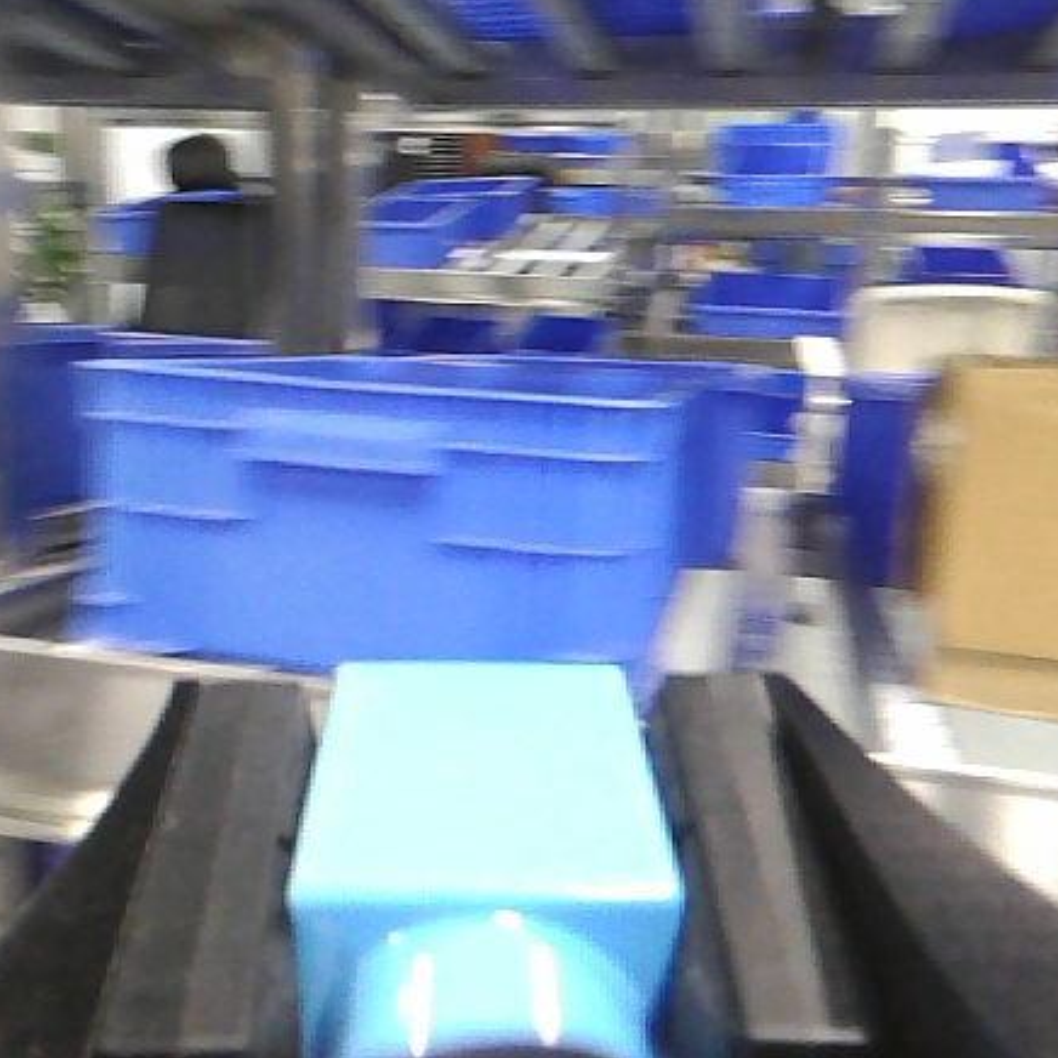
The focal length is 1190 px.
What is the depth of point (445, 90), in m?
1.182
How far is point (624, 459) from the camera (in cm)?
59.5
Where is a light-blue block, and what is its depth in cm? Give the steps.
Position in the image: (481, 806)
Edges: (292, 861), (675, 861)
Size in pixels = 675 - 292 = 383 px
True size ≈ 2.9 cm
Depth = focal length × true size / size in pixels = 1190 × 2.9 / 383 = 9.0 cm
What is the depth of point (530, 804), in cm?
9.6
